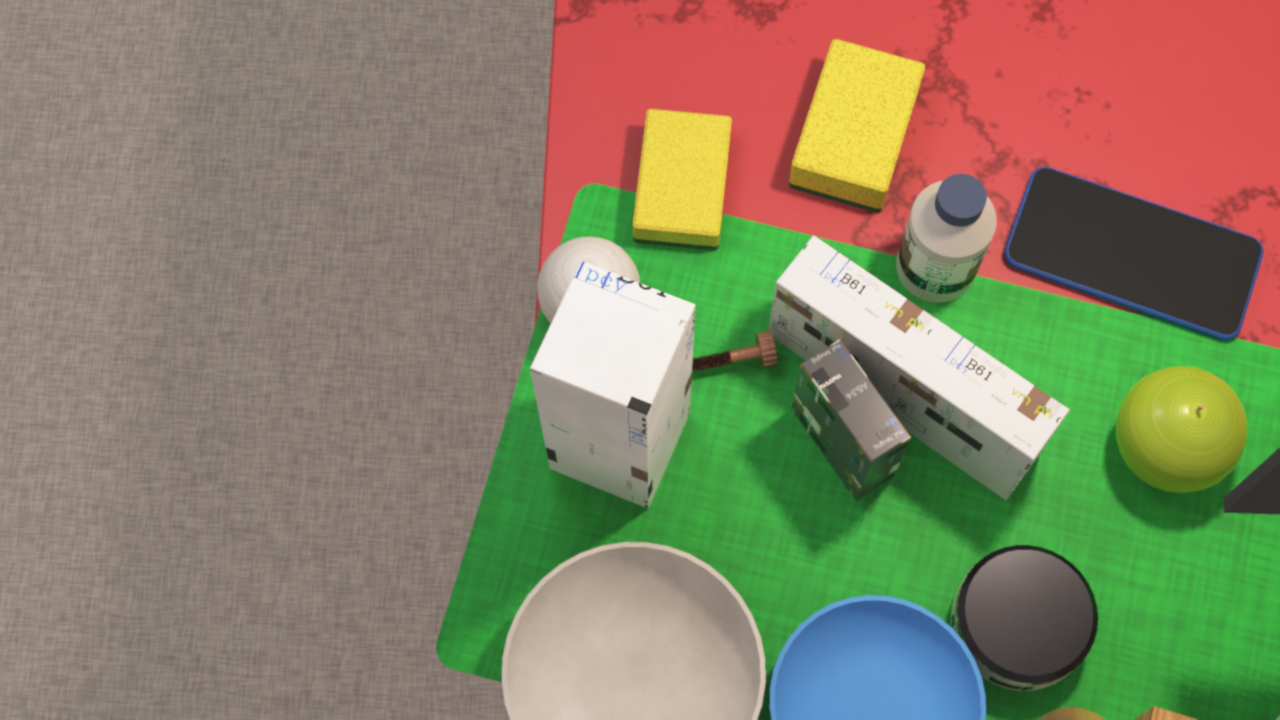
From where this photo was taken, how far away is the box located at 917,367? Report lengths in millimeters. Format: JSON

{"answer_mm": 1079}

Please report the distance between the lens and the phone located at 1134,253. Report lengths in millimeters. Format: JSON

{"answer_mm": 1193}

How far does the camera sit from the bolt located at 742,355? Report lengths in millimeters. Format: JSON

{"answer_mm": 1162}

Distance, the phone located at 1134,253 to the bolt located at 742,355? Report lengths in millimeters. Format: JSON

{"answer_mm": 272}

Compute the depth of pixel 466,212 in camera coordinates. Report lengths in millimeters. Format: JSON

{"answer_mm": 2248}

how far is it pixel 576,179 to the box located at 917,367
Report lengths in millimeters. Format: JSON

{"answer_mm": 286}

